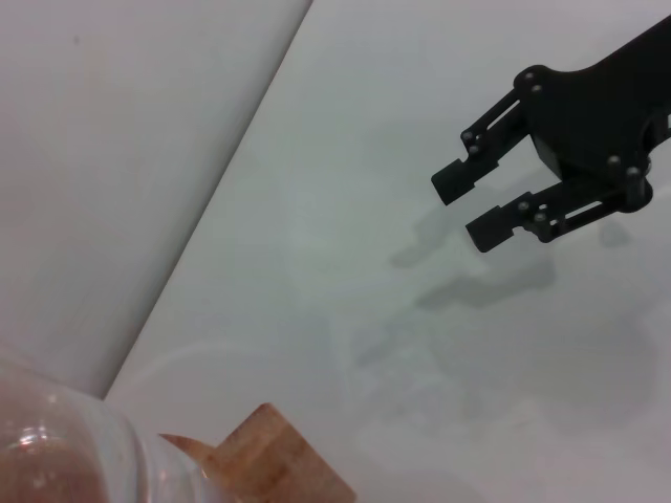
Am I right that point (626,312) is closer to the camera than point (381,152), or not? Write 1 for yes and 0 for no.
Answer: 1
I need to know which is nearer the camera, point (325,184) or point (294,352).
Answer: point (294,352)
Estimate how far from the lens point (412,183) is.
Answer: approximately 45.7 cm
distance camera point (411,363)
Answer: approximately 38.7 cm
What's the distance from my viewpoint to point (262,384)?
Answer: approximately 40.1 cm
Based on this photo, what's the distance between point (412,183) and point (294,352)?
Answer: approximately 14.8 cm
